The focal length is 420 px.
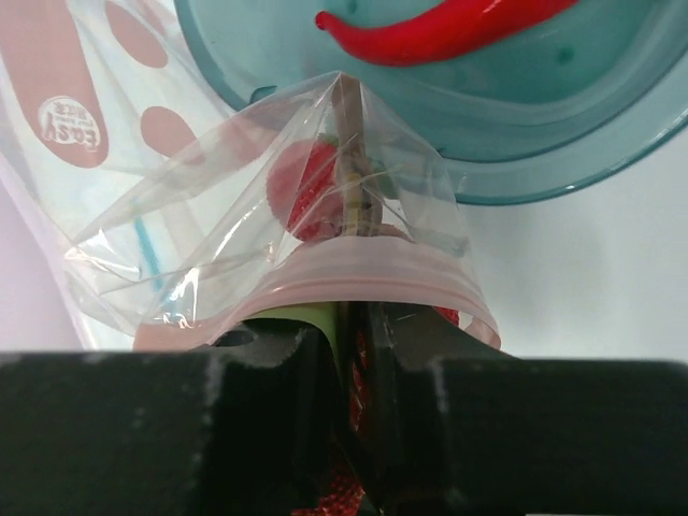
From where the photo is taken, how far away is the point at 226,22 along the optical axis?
0.246 m

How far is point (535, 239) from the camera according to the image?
0.741 ft

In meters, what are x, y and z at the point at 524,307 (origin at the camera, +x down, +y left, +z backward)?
(0.031, -0.091, -0.234)

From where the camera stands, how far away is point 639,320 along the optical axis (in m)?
0.204

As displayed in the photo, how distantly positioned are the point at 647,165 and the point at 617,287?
5.9 centimetres

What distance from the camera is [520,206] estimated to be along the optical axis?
0.228 metres

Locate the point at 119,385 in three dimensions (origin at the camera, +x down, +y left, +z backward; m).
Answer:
(0.013, 0.024, -0.040)

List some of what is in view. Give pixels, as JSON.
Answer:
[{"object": "red chili", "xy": [430, 27]}, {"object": "pink zipper", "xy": [366, 282]}]

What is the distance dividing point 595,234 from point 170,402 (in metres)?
0.219

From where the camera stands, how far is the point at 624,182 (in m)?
0.200

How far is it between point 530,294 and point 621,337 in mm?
47

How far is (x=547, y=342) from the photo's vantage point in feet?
0.753

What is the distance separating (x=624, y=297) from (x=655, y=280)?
0.050 feet

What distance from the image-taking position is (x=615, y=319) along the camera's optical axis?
210mm

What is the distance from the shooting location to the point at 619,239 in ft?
0.670
